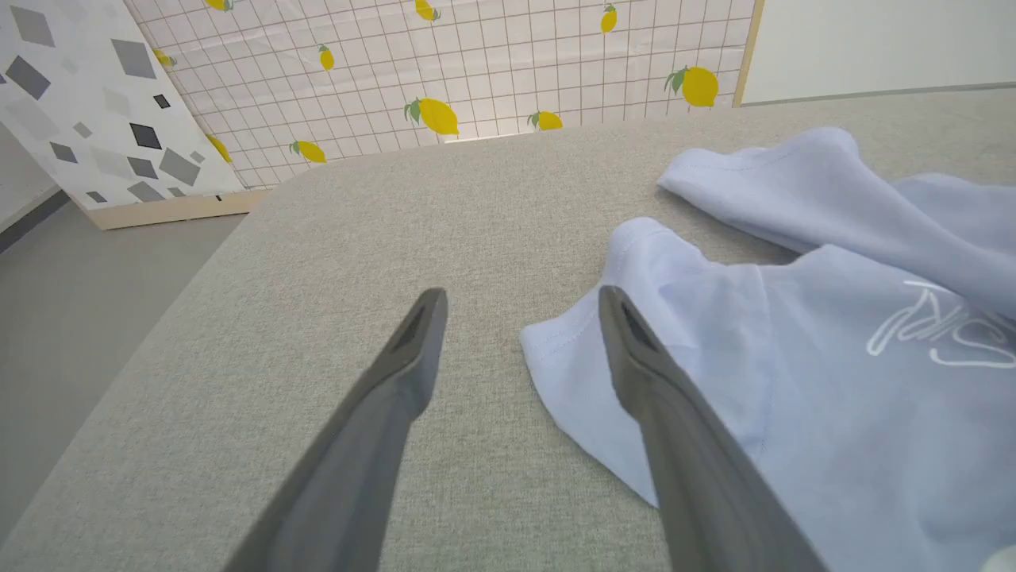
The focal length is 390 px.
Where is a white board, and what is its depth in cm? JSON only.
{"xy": [837, 46], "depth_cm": 94.2}
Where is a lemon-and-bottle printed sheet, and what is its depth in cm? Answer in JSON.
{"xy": [319, 82], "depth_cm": 84.1}
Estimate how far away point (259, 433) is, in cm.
19.8
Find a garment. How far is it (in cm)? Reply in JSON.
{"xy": [887, 499], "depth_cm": 13.5}
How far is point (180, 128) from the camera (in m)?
0.908
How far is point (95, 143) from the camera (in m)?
0.935
